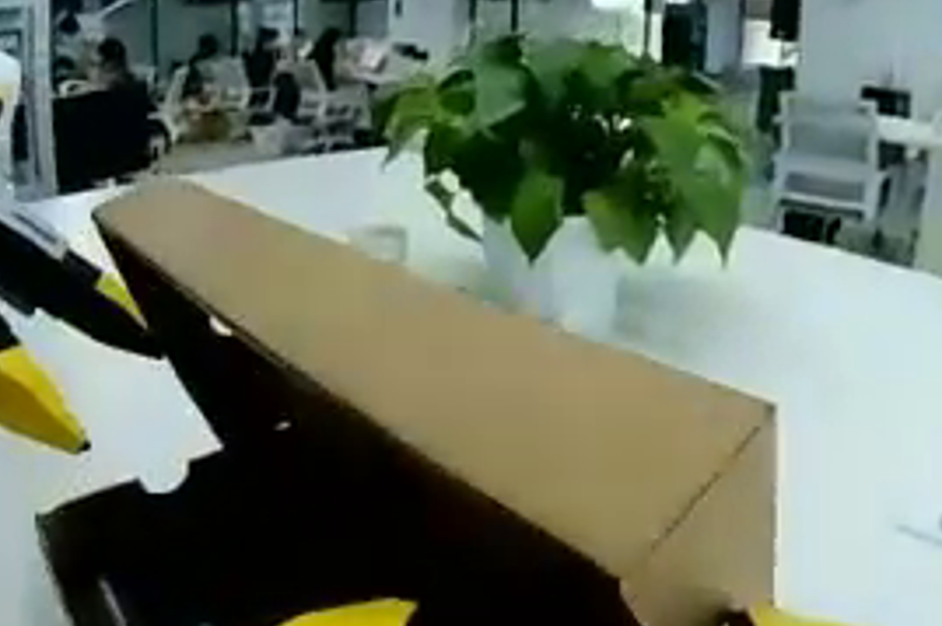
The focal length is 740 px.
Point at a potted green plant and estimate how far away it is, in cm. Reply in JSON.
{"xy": [590, 152], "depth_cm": 65.7}
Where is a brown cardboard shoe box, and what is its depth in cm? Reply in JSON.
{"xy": [565, 445], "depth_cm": 12.0}
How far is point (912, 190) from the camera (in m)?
3.218
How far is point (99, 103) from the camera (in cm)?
225.4
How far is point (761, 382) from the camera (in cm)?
66.2
